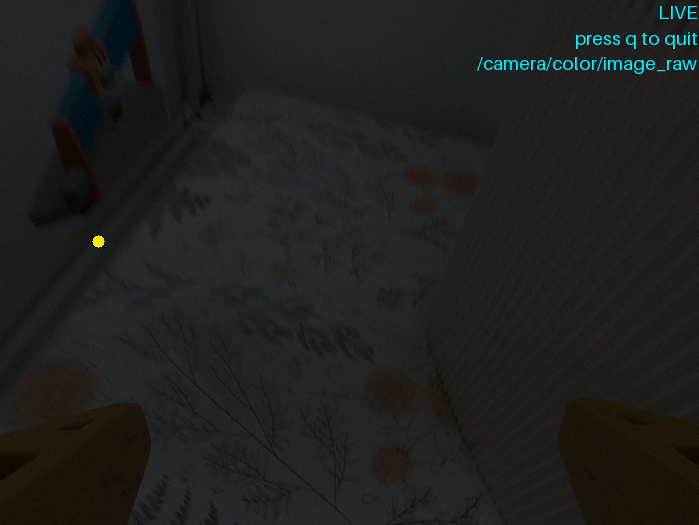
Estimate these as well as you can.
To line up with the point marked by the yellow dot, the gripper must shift left.
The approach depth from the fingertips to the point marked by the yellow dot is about 0.206 m.
